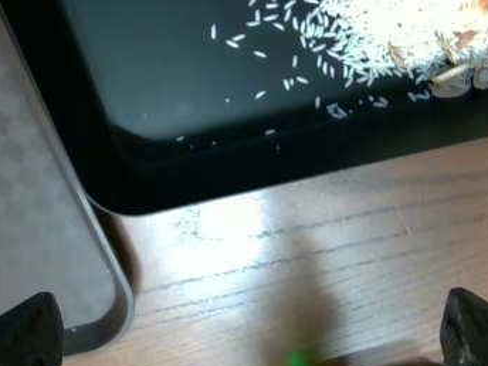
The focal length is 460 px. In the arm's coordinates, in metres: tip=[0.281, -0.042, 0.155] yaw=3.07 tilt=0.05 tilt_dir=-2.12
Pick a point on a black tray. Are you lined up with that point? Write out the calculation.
Black tray: pixel (131, 98)
Going straight down, the gripper lands at: (237, 110)
Offset right in the picture: about -0.058 m
Offset up in the picture: about 0.007 m
Picture right, in the arm's axes = (cos(yaw), sin(yaw)) = (cos(3.07), sin(3.07)) = (-0.997, 0.072)
Picture up, in the arm's axes = (-sin(yaw), cos(yaw)) = (-0.072, -0.997)
Move = offset right * picture right + offset up * picture up = -0.058 * (-0.997, 0.072) + 0.007 * (-0.072, -0.997) = (0.057, -0.011) m
New position = tip + move = (0.281, -0.042) + (0.057, -0.011) = (0.338, -0.053) m
Distance to move = sqrt(0.057^2 + (-0.011)^2) = 0.058 m
Lined up (within 0.02 m)? 0.058 >= 0.02, so no
